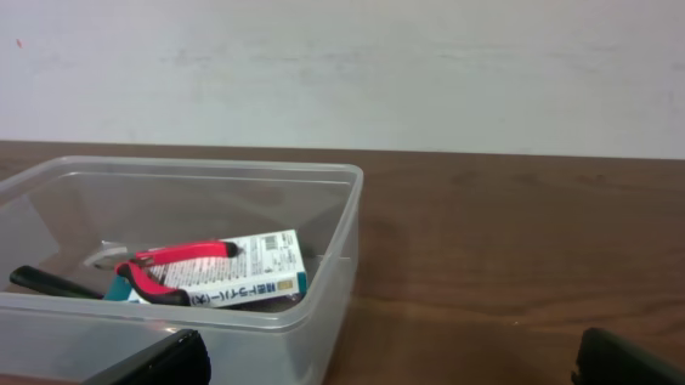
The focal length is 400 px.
**Does the end effector need a leftward or rightward shift to align with the container at pixel x=85, y=202? Use a full sentence.**
With the gripper as reference, the container at pixel x=85, y=202 sits to the left.

**What is the distance between the camera and the red-handled pliers at pixel x=158, y=293? Use a full sentence.**
Relative to the camera, the red-handled pliers at pixel x=158, y=293 sits at a depth of 11.3 in.

**Does the TCP fall short of the container at pixel x=85, y=202 after 6 in along its heading?**
yes

**Lateral shift needed to align the end effector with the red-handled pliers at pixel x=158, y=293? Use a full sentence.**
With respect to the gripper tips, the lateral displacement of the red-handled pliers at pixel x=158, y=293 is 6.6 in to the left.

